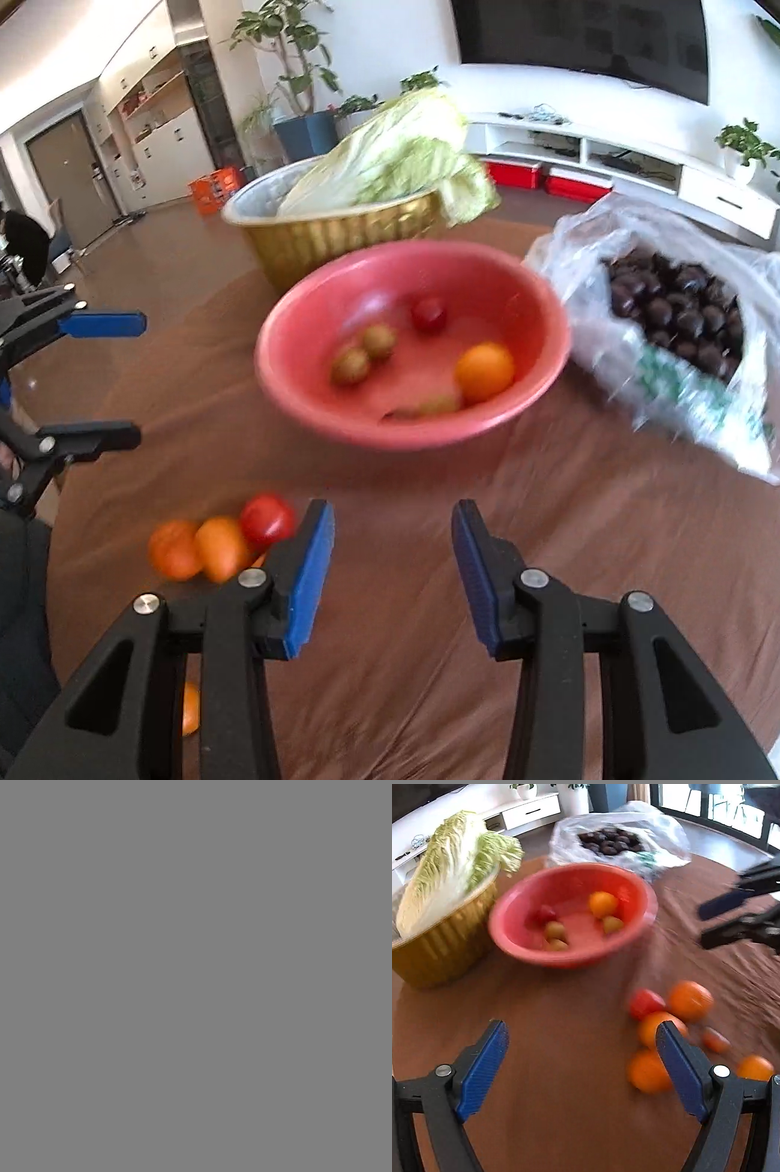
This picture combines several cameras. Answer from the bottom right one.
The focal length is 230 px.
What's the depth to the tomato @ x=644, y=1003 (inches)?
7.7 inches
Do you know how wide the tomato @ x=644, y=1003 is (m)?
0.032 metres
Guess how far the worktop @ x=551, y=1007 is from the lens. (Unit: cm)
23.7 centimetres
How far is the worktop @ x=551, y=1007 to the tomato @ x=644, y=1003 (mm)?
98 millimetres
